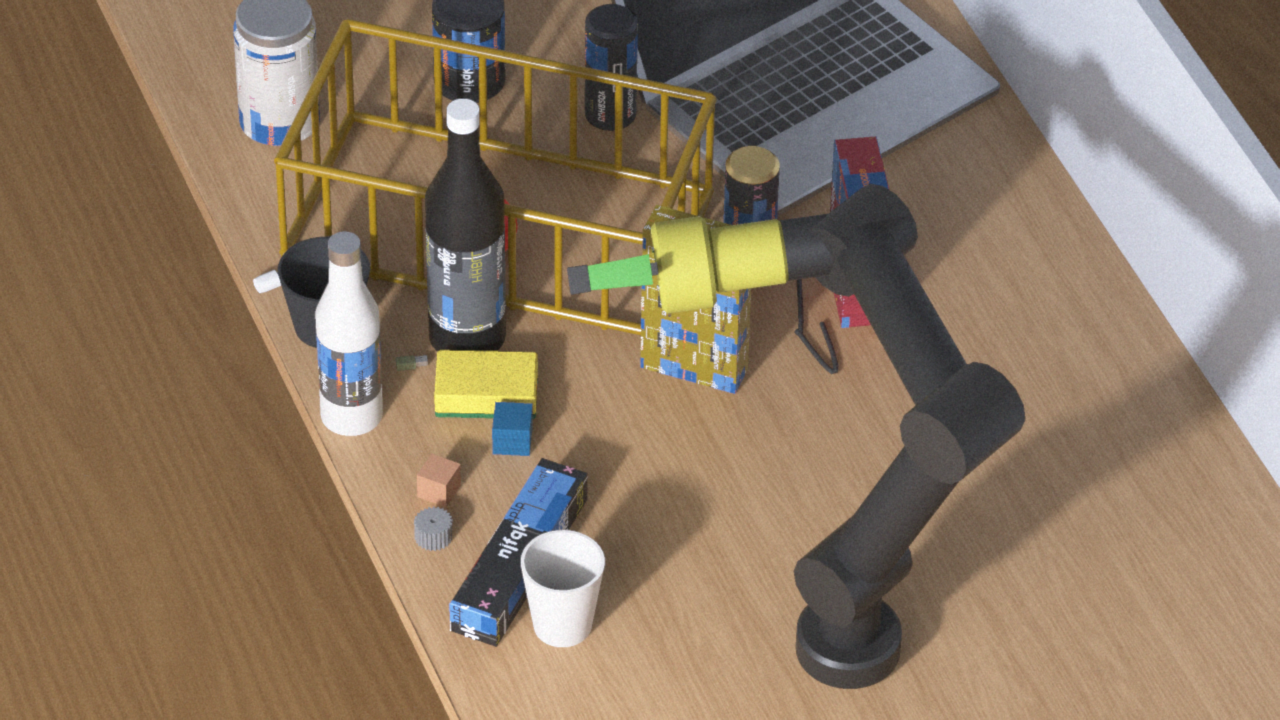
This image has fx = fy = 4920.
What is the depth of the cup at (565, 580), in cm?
457.5
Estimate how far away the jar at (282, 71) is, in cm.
492.0
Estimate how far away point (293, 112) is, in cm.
497.5
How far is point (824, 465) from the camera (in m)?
4.712
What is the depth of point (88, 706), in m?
5.578
